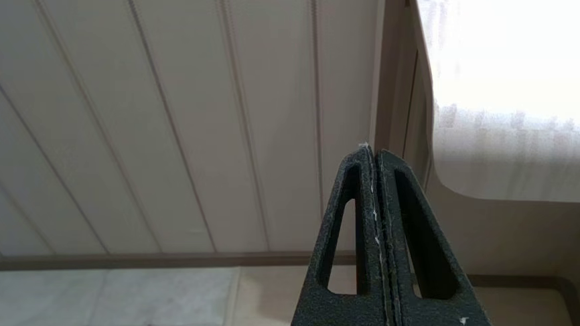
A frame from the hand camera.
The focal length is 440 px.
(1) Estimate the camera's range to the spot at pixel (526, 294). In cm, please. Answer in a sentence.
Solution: Along the camera's viewing axis, the spot at pixel (526, 294) is 102.3 centimetres out.
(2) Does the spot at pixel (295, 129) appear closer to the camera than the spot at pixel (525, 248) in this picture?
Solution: Yep.
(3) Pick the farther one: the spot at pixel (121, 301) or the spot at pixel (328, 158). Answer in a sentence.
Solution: Of the pair the spot at pixel (121, 301) and the spot at pixel (328, 158), the one farther out is the spot at pixel (121, 301).
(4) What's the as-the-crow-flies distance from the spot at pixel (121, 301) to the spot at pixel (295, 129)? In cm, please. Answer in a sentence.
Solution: distance from the spot at pixel (121, 301) to the spot at pixel (295, 129) is roughly 70.1 centimetres
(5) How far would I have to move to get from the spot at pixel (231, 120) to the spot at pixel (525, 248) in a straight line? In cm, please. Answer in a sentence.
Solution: The segment joining the spot at pixel (231, 120) and the spot at pixel (525, 248) has a length of 71.9 centimetres.
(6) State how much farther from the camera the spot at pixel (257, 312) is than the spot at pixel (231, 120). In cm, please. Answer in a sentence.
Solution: The depth offset of the spot at pixel (257, 312) relative to the spot at pixel (231, 120) is 28.9 centimetres.
